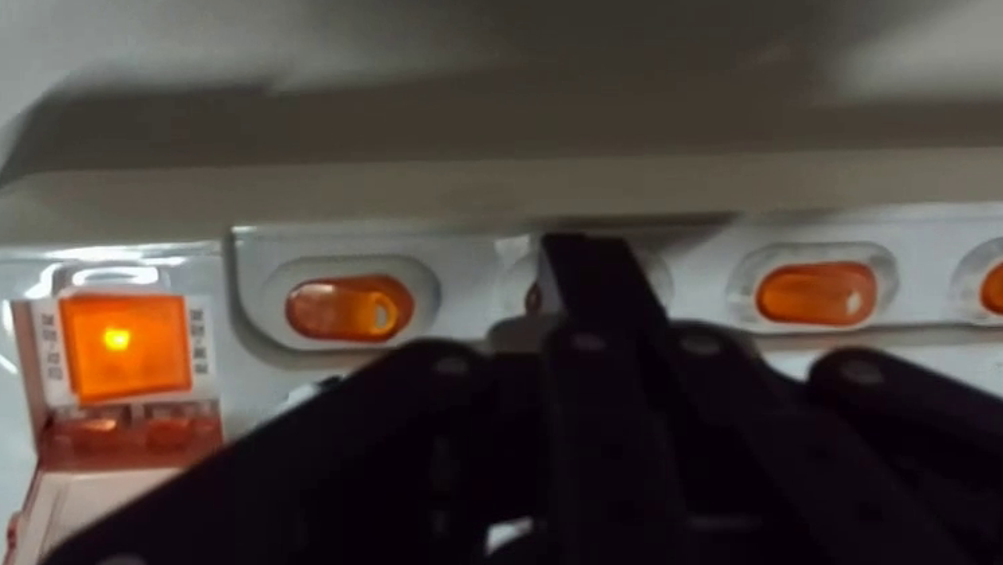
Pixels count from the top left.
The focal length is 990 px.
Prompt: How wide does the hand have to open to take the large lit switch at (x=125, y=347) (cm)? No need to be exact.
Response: Somewhere near 2cm.

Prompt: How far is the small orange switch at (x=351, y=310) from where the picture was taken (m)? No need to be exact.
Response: About 0.17m.

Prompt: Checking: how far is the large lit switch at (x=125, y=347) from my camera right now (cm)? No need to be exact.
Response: I'd estimate 17cm.

